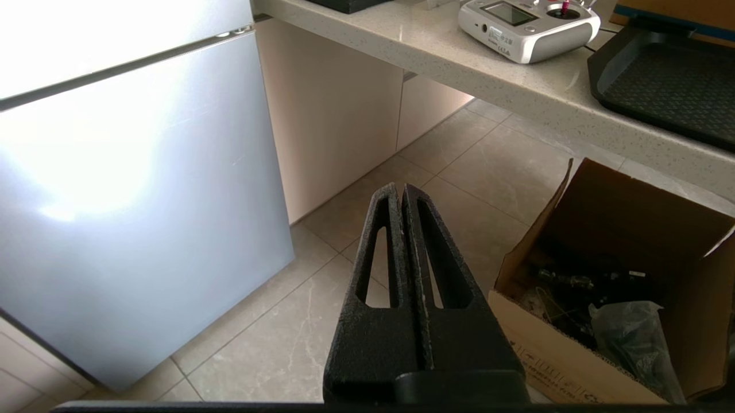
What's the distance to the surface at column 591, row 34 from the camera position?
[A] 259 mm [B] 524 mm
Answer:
B
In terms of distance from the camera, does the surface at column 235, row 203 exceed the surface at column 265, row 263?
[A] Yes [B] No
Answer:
B
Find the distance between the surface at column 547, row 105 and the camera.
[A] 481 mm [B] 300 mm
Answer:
A
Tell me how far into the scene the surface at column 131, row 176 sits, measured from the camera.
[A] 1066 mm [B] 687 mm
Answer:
B
